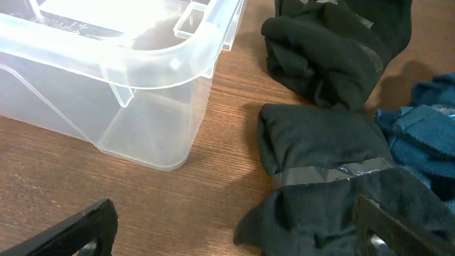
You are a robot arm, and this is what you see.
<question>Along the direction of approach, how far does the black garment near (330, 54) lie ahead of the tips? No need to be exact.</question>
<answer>6 inches forward.</answer>
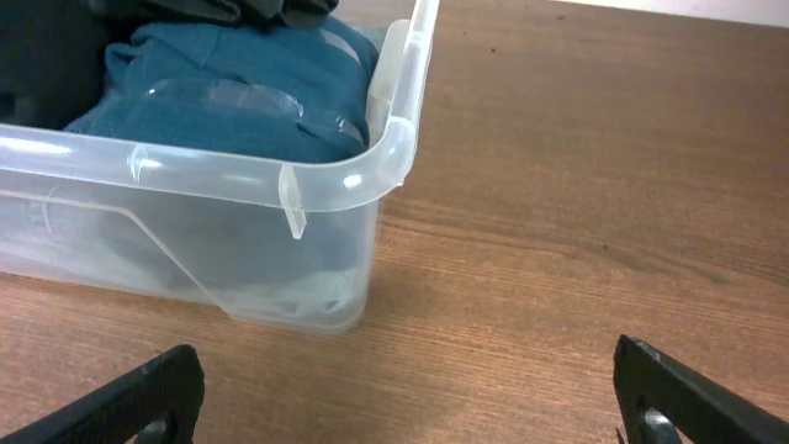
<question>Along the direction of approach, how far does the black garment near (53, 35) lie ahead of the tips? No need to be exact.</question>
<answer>5 inches forward.</answer>
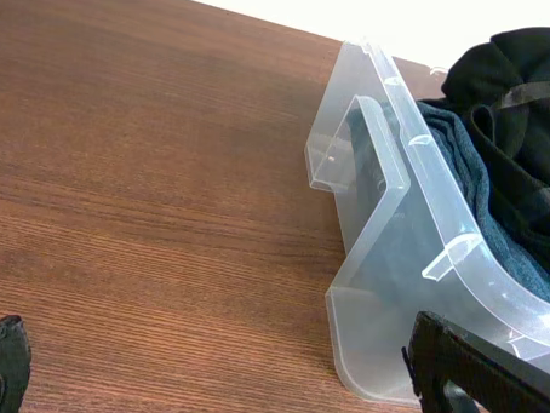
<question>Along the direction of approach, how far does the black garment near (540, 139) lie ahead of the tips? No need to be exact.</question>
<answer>6 inches forward.</answer>
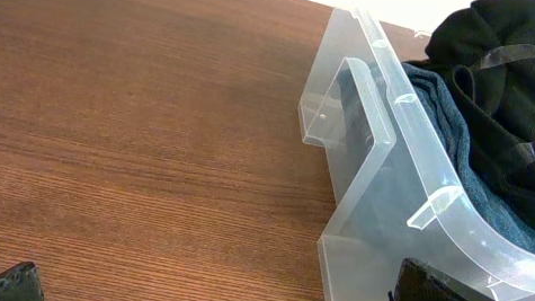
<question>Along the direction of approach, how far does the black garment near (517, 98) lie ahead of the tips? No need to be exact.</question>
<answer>6 inches forward.</answer>
